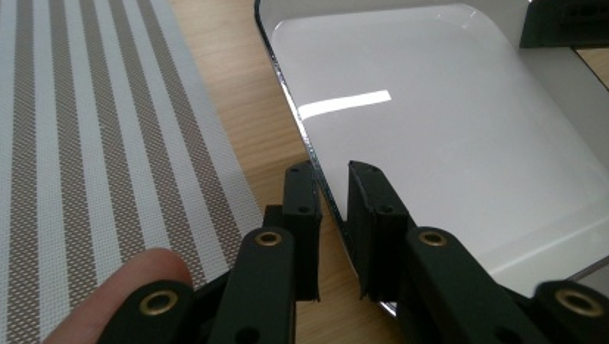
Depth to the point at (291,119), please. about 22.0 cm
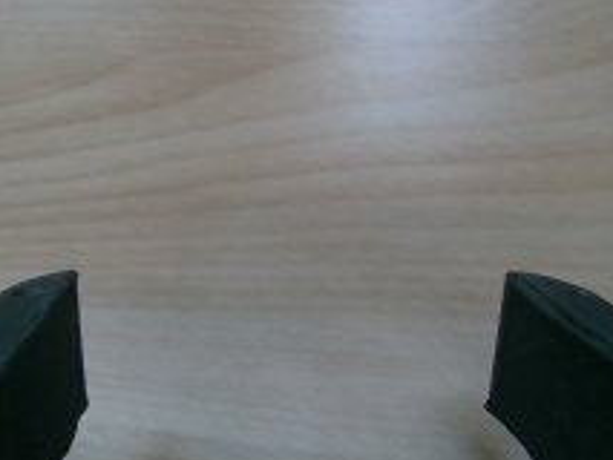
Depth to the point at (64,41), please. about 19.0 cm
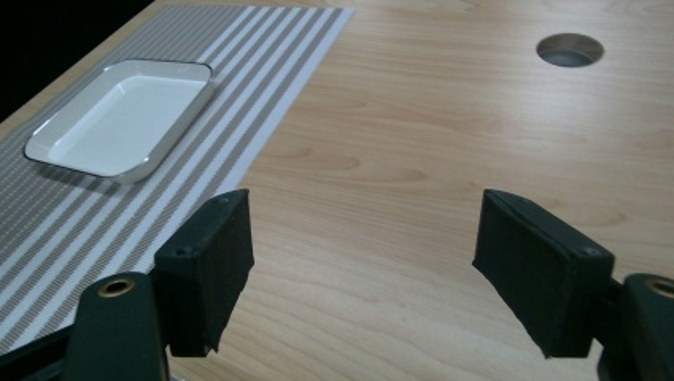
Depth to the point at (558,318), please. about 6.9 cm
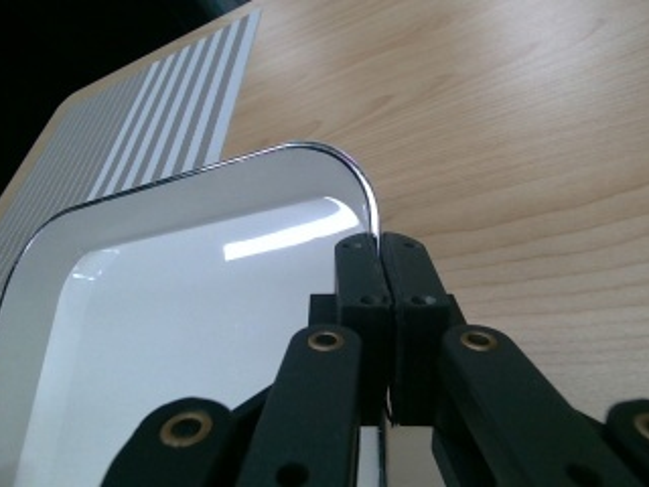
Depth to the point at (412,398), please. about 7.8 cm
